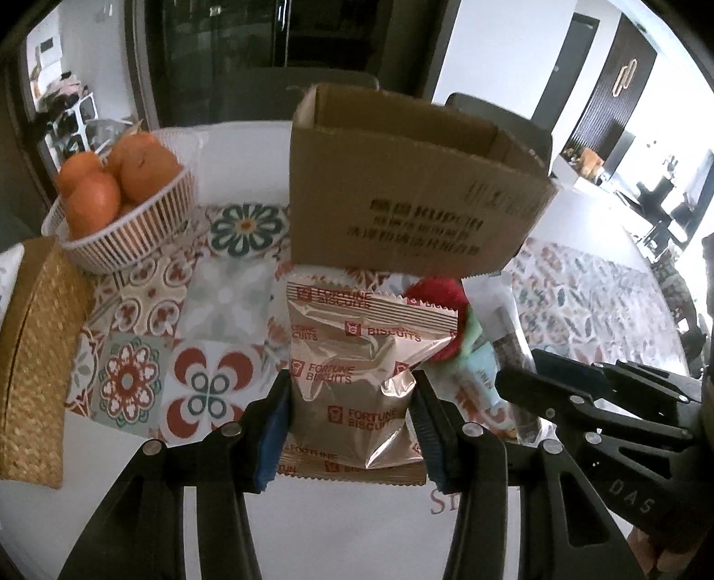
what is distance of the round white table at (235, 145) to the camera
(in centimeters) No need to be exact. Measured from the camera, the round white table at (235, 145) is 43 centimetres away.
How far into the scene is point (233, 313), counting from the camera? (in centimeters) No need to be exact. From the lens, point (233, 313) is about 25 centimetres away.
I need to know if point (513, 108) is closer than 70 centimetres to the camera. no
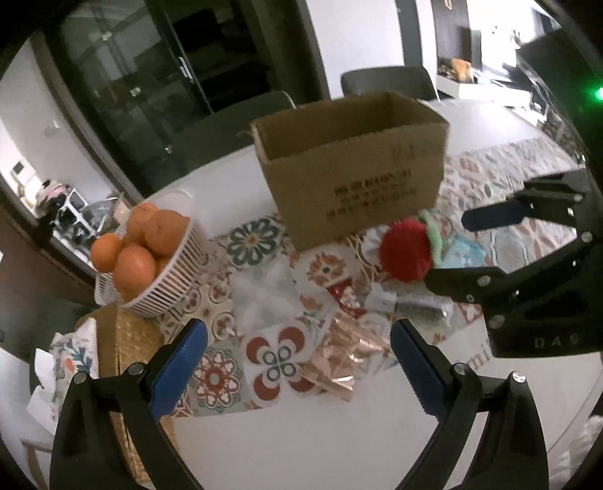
what is distance of the blue packet at (462, 249) to the camera
(in centimeters) No need to be exact. Measured from the camera, the blue packet at (462, 249) is 24 centimetres away.
How far into the scene is the box at (358, 177), counting from the camera? (in centimeters) No need to be exact. From the lens, the box at (358, 177) is about 24 centimetres away.
I need to know if point (293, 398) is closer than 46 centimetres to the camera. yes
